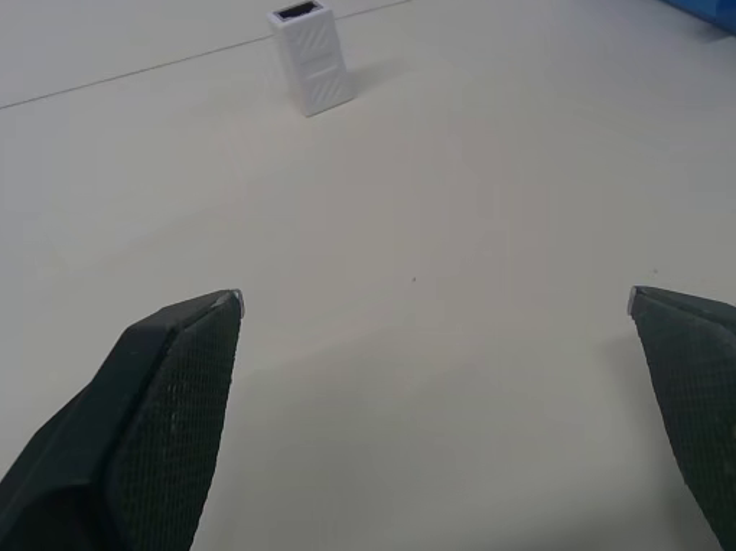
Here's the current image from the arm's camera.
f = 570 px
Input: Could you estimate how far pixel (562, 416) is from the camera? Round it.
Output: 10 cm
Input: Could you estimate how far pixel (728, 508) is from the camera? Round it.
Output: 7 cm
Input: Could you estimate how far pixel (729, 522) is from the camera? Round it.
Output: 7 cm
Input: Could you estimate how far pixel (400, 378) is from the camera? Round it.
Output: 11 cm
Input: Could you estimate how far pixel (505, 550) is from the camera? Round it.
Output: 9 cm
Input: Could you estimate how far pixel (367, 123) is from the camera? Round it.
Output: 20 cm
